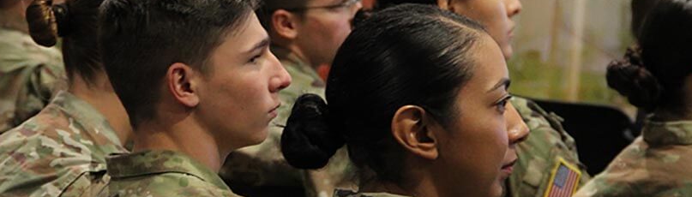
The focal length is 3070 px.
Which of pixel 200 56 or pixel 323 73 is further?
pixel 323 73

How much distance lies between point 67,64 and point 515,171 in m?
1.42

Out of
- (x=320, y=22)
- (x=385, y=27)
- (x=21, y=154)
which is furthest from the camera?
(x=320, y=22)

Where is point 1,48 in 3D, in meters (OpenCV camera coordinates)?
(-0.85, -0.12, 7.54)

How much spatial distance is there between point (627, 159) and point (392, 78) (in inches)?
94.0

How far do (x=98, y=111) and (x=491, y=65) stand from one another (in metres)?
1.45

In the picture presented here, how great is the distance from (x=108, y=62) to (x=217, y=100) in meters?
0.18

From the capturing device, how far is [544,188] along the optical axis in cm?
644

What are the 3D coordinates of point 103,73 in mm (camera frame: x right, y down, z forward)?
(-417, -43, 5269)

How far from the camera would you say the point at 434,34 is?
388 cm

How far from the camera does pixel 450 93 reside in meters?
3.86

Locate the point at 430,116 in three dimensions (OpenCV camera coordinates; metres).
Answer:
(0.11, 0.02, 3.86)

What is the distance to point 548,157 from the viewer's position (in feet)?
21.3

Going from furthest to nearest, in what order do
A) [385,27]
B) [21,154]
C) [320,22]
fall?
[320,22] > [21,154] > [385,27]

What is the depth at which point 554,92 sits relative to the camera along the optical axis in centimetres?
1141

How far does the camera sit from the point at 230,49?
448cm

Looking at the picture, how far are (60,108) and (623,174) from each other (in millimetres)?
1361

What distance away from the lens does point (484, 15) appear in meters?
6.55

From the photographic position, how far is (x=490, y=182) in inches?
157

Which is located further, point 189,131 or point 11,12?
point 11,12

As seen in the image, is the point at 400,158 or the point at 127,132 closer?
the point at 400,158

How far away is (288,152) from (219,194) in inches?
14.2

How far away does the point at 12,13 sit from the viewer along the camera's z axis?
7.65 metres
